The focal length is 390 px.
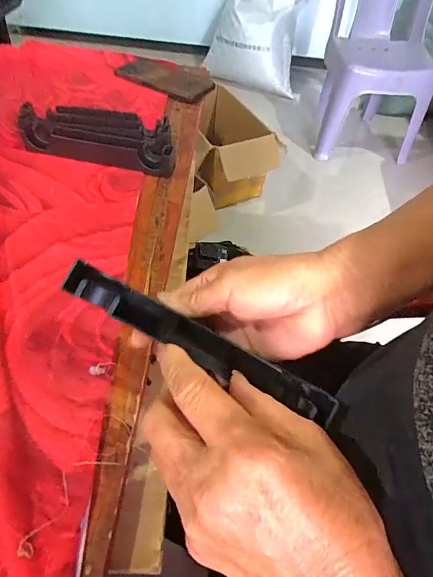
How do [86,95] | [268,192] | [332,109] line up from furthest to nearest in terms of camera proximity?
[332,109]
[268,192]
[86,95]

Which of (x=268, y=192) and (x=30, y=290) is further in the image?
(x=268, y=192)

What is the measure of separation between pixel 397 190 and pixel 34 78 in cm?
121.8

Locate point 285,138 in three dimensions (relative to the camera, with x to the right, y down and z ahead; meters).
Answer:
(0.254, -0.551, 1.435)

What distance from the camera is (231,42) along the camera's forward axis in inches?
60.51

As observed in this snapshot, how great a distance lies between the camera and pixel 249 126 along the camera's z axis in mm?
1171

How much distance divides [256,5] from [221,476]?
1704 mm

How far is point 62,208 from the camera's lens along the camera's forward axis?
0.445 metres

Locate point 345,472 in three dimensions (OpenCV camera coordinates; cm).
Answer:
(6.1, 8.7, 18.6)

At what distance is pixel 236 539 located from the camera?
165 mm

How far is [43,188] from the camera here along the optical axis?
46.4 centimetres

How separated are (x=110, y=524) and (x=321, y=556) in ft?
0.508

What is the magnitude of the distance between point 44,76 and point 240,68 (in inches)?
48.62

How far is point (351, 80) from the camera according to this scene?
125.4 cm

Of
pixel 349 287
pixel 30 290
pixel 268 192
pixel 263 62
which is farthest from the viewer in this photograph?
pixel 263 62

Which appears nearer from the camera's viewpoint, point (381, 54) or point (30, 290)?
point (30, 290)

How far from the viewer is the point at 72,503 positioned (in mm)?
260

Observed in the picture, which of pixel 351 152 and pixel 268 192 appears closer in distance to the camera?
pixel 268 192

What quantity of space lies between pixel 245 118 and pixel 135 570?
3.741 feet

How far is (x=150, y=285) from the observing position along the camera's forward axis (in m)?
0.384

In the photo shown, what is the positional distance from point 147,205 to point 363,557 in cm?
38.7

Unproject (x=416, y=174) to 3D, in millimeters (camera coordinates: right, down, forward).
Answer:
(716, -407, 1403)

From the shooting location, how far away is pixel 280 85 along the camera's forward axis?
1630 millimetres
